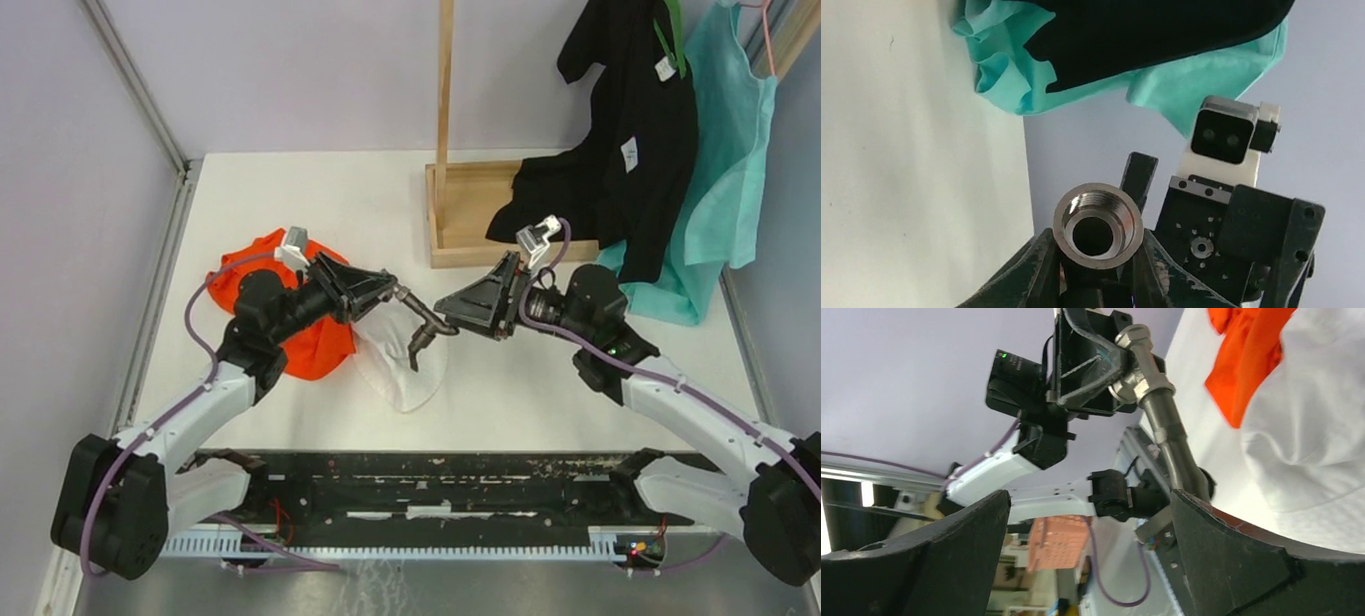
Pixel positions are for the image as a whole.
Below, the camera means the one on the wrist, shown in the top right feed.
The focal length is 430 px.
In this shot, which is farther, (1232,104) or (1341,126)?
(1341,126)

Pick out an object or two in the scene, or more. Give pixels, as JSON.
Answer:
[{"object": "water faucet", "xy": [1097, 227]}]

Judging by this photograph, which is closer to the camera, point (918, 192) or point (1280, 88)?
point (918, 192)

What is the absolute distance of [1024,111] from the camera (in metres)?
0.704

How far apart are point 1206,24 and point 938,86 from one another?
321 mm

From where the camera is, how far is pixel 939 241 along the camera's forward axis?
19.07 inches

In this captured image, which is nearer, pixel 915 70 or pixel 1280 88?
pixel 915 70

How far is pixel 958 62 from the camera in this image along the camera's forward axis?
21.95 inches

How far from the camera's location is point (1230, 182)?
319 millimetres

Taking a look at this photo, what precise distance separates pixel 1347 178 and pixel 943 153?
676 mm

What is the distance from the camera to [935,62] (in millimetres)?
503

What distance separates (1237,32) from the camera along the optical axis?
507mm

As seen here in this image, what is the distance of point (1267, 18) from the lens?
1.630 ft

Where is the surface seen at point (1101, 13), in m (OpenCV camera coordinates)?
(0.011, -0.168, 0.525)

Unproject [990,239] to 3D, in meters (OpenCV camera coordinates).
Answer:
(-0.150, 0.124, 0.619)

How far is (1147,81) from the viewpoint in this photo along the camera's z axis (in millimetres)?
579

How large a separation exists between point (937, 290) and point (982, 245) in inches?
4.95

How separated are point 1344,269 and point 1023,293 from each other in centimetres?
86.0
